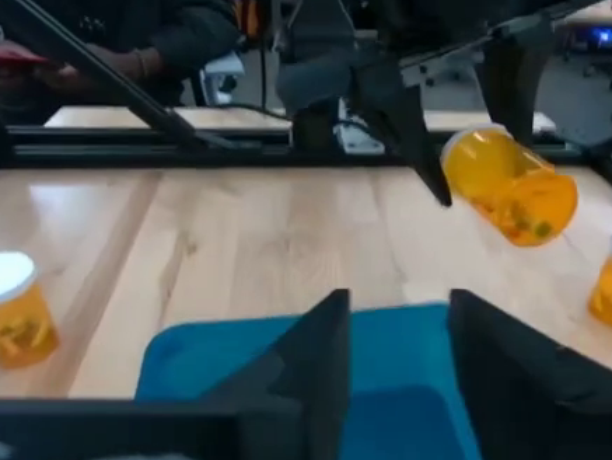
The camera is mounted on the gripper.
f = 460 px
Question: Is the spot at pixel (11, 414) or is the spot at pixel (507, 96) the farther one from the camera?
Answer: The spot at pixel (507, 96).

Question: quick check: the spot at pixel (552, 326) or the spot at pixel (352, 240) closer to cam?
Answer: The spot at pixel (552, 326).

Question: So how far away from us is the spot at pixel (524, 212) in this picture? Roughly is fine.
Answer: About 20 cm.

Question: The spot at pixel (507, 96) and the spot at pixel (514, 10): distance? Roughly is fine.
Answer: About 4 cm.

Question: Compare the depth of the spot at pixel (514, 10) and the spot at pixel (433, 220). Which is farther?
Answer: The spot at pixel (433, 220).

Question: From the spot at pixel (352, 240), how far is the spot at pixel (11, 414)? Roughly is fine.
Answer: About 40 cm.

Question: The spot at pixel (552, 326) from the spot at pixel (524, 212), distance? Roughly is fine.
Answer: About 19 cm.

